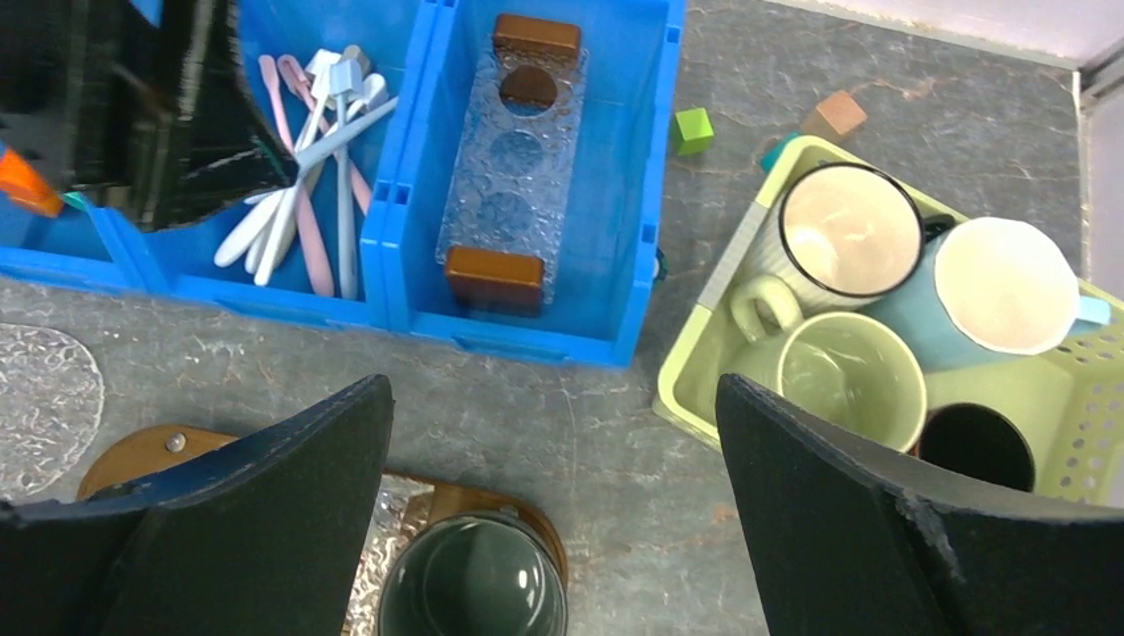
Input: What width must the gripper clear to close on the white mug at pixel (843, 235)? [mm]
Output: 87 millimetres
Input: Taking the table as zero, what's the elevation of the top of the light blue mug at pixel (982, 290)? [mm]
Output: 115 millimetres
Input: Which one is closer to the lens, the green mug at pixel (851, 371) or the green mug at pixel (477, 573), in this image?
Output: the green mug at pixel (477, 573)
